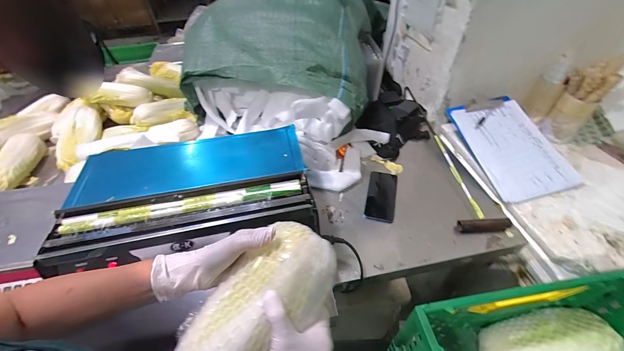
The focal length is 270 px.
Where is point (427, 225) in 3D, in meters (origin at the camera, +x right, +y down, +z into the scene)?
(0.274, 0.120, 0.653)

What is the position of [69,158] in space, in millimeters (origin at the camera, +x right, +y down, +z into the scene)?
(-705, -49, 795)

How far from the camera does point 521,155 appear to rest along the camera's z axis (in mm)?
746

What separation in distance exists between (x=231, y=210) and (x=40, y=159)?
77.7 cm

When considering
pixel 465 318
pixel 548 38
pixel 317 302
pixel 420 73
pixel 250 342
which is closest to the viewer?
pixel 250 342

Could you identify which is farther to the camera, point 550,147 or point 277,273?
point 550,147

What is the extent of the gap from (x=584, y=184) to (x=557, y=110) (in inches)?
9.37

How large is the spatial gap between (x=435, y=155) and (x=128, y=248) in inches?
31.83

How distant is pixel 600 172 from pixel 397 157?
53.0cm

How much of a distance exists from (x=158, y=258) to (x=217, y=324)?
108mm

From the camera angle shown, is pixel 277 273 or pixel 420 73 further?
pixel 420 73

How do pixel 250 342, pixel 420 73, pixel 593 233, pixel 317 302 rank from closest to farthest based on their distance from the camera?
1. pixel 250 342
2. pixel 317 302
3. pixel 593 233
4. pixel 420 73

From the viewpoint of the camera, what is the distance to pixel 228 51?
2.599 ft

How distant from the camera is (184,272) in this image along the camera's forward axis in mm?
332

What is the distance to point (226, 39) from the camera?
0.78 meters

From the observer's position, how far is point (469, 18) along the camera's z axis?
2.283 ft

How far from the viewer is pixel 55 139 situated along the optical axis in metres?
0.87

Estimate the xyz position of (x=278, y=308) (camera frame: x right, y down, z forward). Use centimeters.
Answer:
(-3.6, 14.1, 29.0)

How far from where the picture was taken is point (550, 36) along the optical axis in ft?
2.47

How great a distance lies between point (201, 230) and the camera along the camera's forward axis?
1.616 ft

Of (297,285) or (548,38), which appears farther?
(548,38)

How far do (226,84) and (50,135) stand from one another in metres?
0.59

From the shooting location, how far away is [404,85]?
104.5 centimetres
